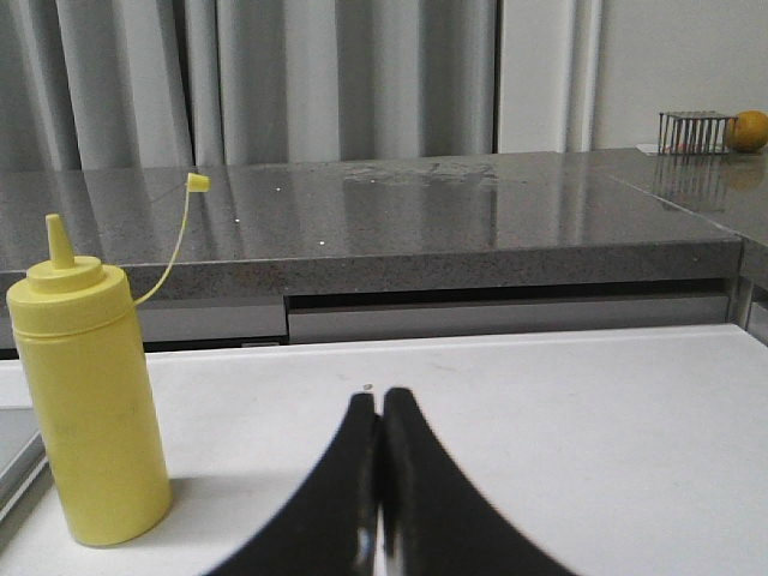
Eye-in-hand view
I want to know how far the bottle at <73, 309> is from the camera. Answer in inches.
12.3 in or so.
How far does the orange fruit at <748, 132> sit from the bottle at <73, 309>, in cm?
About 109.9 cm.
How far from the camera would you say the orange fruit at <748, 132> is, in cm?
Roughly 102.6 cm from the viewpoint.
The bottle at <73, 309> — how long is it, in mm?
Approximately 200 mm.
